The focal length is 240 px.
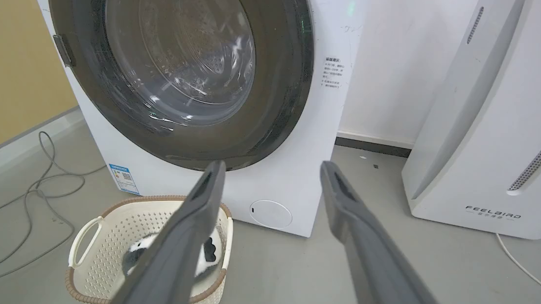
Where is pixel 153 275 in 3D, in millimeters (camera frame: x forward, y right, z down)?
(61, -30, 32)

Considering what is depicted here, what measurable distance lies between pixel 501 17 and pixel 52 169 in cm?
136.5

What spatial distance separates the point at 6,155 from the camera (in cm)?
88.4

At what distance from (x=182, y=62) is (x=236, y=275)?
1.661ft

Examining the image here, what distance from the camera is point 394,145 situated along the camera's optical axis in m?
0.977

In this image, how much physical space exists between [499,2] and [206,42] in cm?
57.9

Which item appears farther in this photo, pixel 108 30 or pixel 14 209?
pixel 14 209

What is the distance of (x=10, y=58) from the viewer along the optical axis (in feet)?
2.706

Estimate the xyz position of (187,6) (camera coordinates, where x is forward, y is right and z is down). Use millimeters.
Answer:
(417, -145, -255)

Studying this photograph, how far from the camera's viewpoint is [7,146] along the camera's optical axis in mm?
884

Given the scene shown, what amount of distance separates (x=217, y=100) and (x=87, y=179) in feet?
2.154

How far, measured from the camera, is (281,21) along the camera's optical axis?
329 mm

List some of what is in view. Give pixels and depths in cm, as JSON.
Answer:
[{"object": "white box", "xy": [519, 103], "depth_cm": 46.6}]

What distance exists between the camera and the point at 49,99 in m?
0.987

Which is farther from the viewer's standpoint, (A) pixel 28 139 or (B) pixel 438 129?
(A) pixel 28 139

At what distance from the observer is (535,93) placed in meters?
0.448

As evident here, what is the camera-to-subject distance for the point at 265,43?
359 millimetres

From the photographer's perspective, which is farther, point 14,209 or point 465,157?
point 14,209
